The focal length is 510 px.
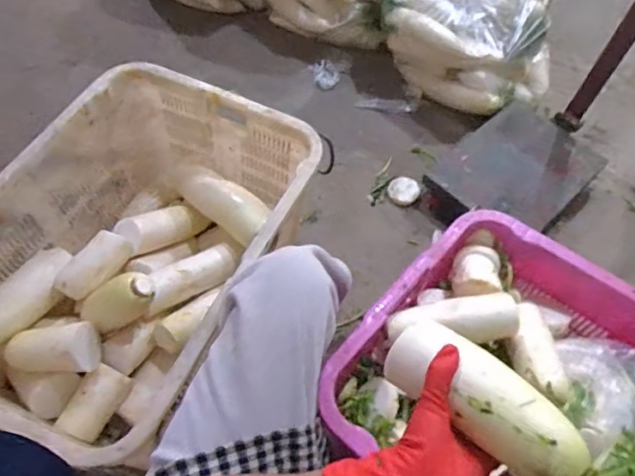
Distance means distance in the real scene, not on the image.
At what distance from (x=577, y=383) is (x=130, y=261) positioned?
31.57 inches

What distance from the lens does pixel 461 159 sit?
50.87 inches

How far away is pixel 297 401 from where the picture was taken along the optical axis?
0.587 meters

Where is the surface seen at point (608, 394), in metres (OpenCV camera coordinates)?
(0.404, 0.217, 0.702)

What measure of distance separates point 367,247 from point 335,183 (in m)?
0.220

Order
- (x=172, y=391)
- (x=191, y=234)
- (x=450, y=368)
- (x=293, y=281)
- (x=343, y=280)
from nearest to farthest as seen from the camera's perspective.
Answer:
1. (x=450, y=368)
2. (x=293, y=281)
3. (x=172, y=391)
4. (x=343, y=280)
5. (x=191, y=234)

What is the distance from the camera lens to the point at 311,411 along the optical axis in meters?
0.606

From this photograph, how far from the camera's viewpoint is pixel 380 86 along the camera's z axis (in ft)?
4.789

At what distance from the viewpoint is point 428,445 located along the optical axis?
0.415 meters

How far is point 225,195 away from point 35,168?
349 mm

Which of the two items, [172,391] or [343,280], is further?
[343,280]

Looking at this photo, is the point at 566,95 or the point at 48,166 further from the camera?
the point at 566,95

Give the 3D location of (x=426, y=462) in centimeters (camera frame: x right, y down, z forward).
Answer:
(8.8, 18.3, 40.9)

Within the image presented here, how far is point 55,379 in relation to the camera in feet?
2.800

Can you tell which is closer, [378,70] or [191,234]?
[191,234]

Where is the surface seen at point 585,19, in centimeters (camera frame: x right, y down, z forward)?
(87.4, -71.3, 166.7)

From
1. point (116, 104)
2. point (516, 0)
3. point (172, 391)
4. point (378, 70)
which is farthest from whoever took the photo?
point (378, 70)

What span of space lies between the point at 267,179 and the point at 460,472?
2.565 feet

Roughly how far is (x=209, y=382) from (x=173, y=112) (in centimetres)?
70.0

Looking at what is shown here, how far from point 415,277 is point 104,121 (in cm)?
66.9

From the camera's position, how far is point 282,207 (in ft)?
2.820

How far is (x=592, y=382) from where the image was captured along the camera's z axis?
2.319ft

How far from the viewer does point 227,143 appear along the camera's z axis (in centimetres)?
106.8
